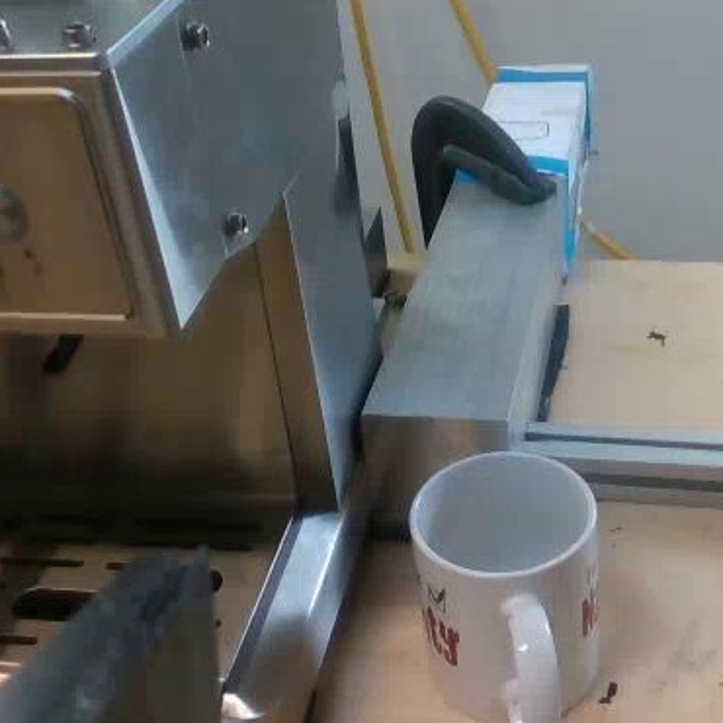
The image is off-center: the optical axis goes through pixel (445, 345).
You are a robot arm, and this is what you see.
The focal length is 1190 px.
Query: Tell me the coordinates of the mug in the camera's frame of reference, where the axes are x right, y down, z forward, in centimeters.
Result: (2.7, 8.2, 56.1)
